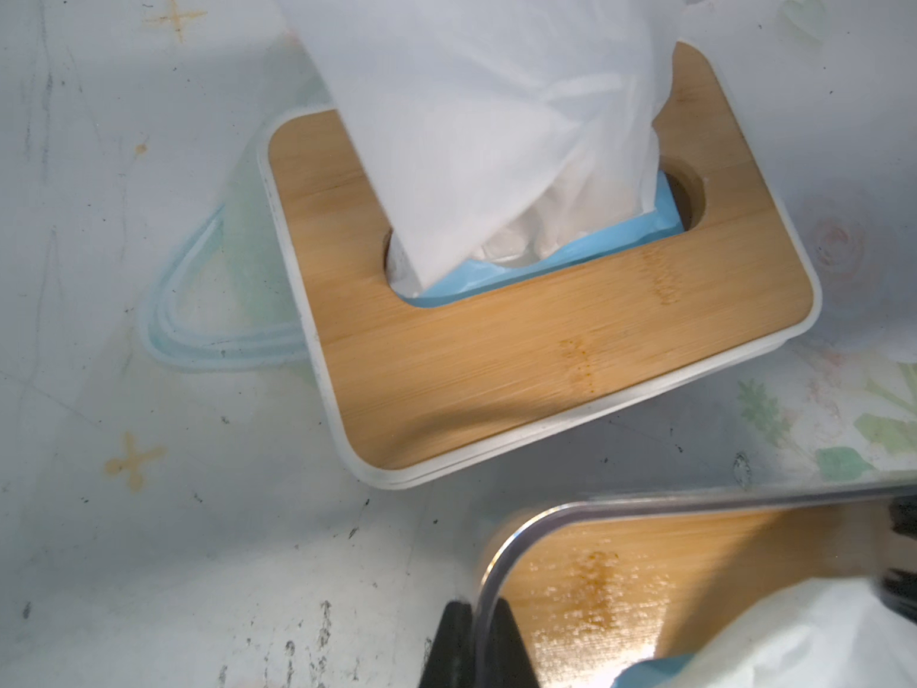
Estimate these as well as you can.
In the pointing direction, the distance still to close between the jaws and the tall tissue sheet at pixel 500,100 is 1.2 cm.
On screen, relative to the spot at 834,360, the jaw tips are lower.
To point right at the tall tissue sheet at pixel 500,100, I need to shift 0.3 cm to the right and 9.6 cm up.
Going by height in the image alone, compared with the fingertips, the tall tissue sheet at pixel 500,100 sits higher.
